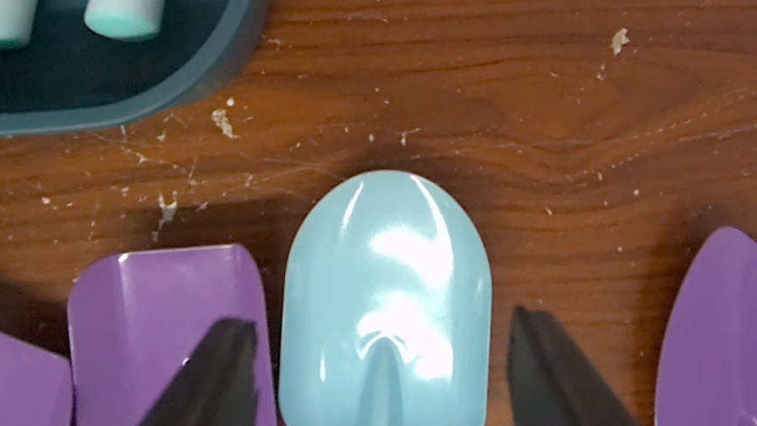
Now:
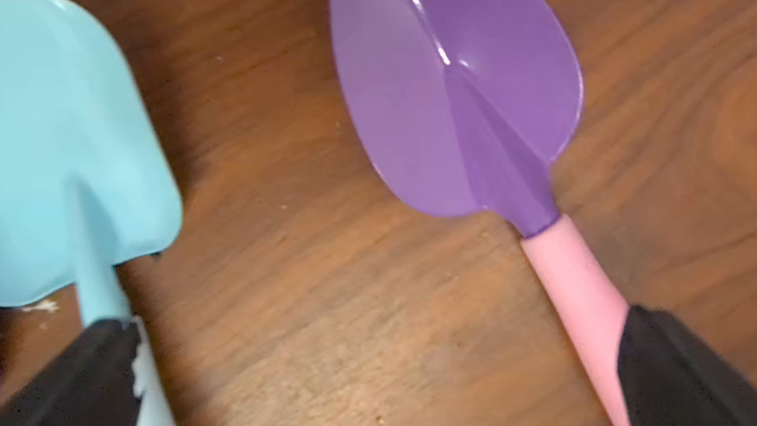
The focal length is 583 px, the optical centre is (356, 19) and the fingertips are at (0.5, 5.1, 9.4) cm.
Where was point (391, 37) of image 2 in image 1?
[712, 366]
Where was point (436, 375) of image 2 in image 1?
out of view
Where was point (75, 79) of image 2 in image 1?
[436, 271]
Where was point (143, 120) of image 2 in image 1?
[485, 335]
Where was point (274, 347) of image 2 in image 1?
out of view
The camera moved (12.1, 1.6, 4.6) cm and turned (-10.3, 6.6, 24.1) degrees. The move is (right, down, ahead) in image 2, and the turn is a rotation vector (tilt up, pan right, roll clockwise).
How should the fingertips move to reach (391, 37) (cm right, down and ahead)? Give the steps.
Same point in image 1: (712, 366)
Lens distortion: small
Without the rotation = (712, 366) rotated by (10.3, -6.6, -24.1) degrees = (684, 86)
Shift in x = 684 - 391 = 293 px
Pixels from centre = 684 - 356 = 328 px
Depth = (focal length · move right - pixels from centre · move ahead) / shift = (583 · 12.1 - 328 · 4.6) / 293 = (7054.3 - 1508.8) / 293 = 5545.5 / 293 = 18.9 cm
Right of the camera = (x - centre x) · depth / focal length = (391 - 356) · 18.9 / 583 = 1.1 cm
Down from the camera = (y - centre y) · depth / focal length = (37 - 19) · 18.9 / 583 = 0.6 cm
Offset = (right, down, depth) - fingertips = (1.1, 0.6, 18.9) - (0.5, 5.1, 9.4) = (0.6, -4.5, 9.5) cm
Would closing now pinch that exact spot? no
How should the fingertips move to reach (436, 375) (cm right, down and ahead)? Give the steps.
Same point in image 1: out of view, so can't triangulate
Estimated depth ≈ 19.4 cm
Right of the camera ≈ 2.6 cm
Down from the camera ≈ 11.1 cm
Offset = (right, down, depth) - fingertips = (2.6, 11.1, 19.4) - (0.5, 5.1, 9.4) = (2.1, 6.0, 10.0) cm
Would closing now pinch that exact spot? no
